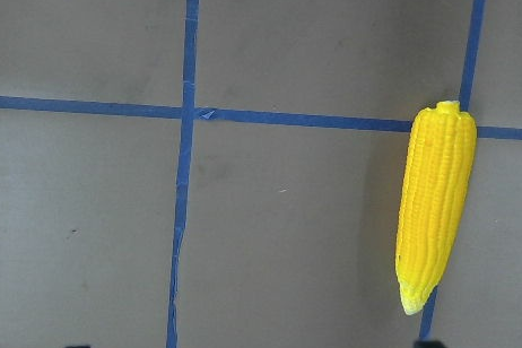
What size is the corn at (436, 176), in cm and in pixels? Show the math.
Real span ≈ 18.3 cm
Opposite edges: (417, 311), (448, 102)
Apparent span = √((448 - 417)² + (311 - 102)²) = 211 px
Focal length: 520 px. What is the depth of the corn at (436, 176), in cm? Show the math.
Depth = focal length × real span / apparent span = 520 × 18.3 / 211 = 45.1 cm
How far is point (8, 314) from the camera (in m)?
0.47
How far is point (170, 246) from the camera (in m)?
0.47
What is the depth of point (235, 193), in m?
0.46
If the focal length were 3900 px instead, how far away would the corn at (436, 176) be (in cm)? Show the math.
Depth = focal length × real span / apparent span = 3900 × 18.3 / 211 = 338.2 cm
